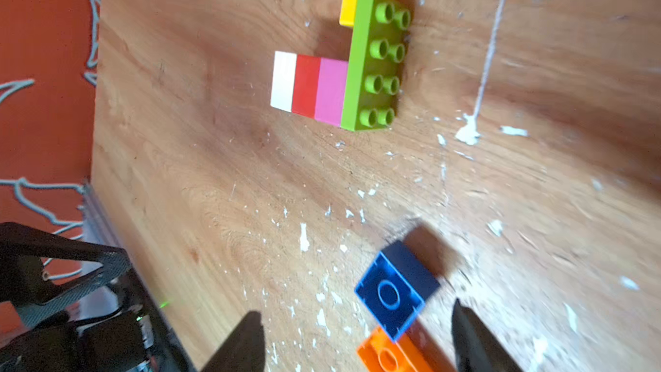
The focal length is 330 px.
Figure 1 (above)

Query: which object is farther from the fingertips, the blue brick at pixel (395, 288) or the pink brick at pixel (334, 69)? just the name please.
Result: The pink brick
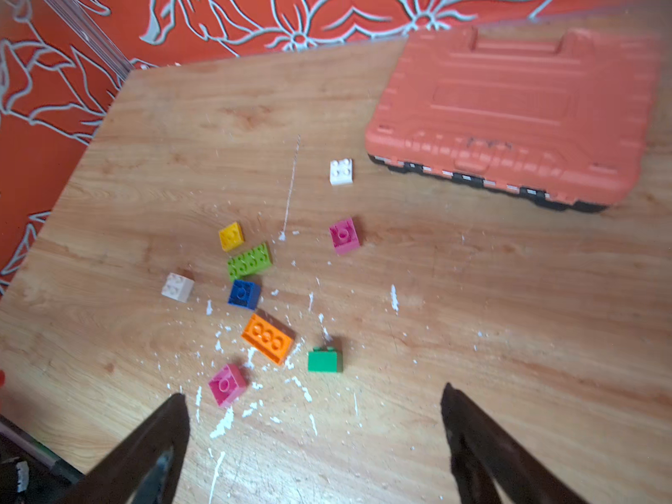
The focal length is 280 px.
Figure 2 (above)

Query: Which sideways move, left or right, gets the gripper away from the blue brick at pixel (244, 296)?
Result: Right
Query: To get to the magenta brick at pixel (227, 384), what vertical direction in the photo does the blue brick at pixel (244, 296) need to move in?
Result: Down
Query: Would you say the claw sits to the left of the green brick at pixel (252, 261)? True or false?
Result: False
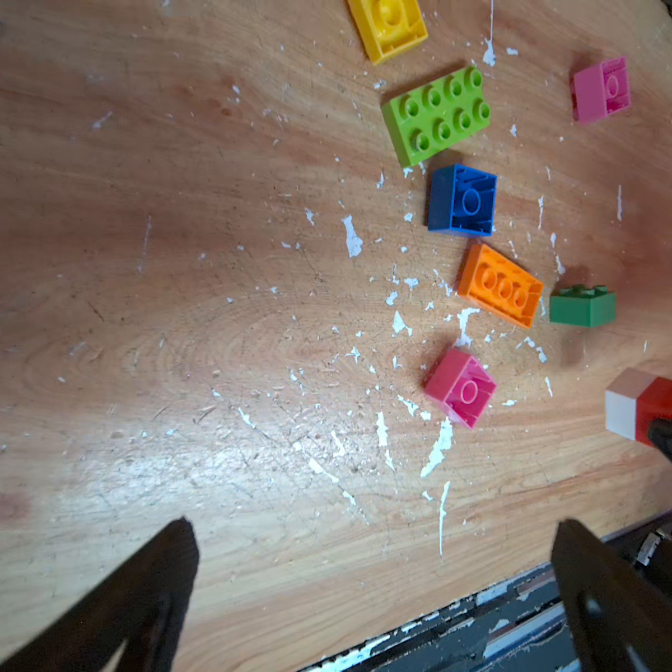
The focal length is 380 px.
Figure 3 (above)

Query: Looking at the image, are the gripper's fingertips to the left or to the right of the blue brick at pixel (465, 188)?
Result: Left
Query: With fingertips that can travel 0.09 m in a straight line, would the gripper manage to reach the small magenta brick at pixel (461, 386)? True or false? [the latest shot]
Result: False
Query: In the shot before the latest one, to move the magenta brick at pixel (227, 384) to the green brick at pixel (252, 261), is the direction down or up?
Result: Up
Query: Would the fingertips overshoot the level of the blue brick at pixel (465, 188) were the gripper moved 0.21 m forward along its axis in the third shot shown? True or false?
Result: True
